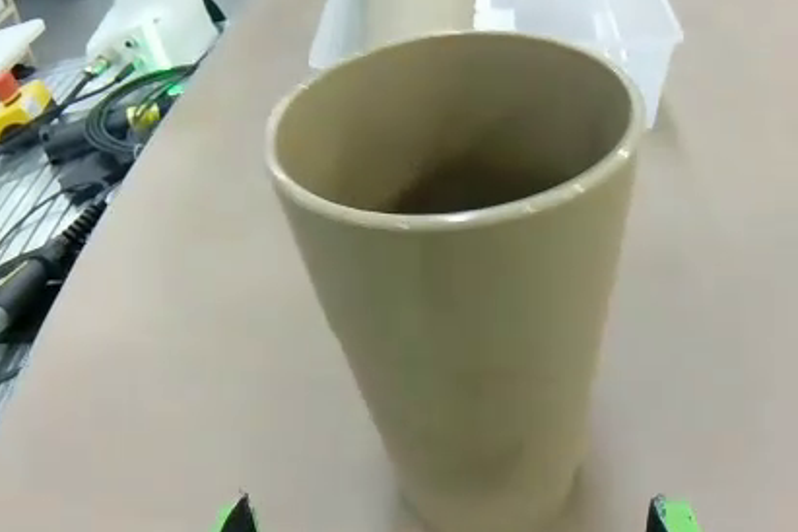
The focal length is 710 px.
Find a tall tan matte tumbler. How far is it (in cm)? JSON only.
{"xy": [453, 169], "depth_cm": 20.7}
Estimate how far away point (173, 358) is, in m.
0.320
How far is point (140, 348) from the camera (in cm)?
32.7
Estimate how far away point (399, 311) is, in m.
0.148
